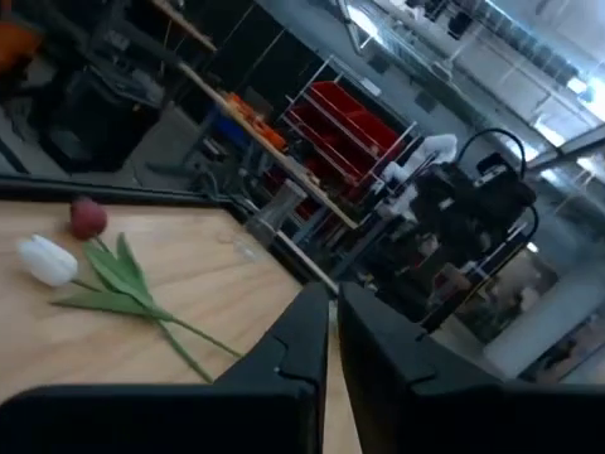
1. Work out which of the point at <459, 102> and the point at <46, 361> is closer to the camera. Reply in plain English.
Between the point at <459, 102> and the point at <46, 361>, the one more in the foreground is the point at <46, 361>.
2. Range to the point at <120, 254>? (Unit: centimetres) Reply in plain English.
The point at <120, 254> has a depth from the camera of 42.0 cm.
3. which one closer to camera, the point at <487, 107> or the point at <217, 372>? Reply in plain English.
Checking the point at <487, 107> against the point at <217, 372>, the one with less depth is the point at <217, 372>.
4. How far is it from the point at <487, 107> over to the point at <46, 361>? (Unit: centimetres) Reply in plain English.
Straight-line distance, the point at <487, 107> to the point at <46, 361>: 451.8 cm.
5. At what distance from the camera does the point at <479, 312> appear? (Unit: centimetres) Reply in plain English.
The point at <479, 312> has a depth from the camera of 480.1 cm.
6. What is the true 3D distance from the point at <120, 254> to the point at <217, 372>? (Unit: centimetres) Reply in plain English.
In the real scene, the point at <120, 254> and the point at <217, 372> are separated by 15.8 cm, point to point.
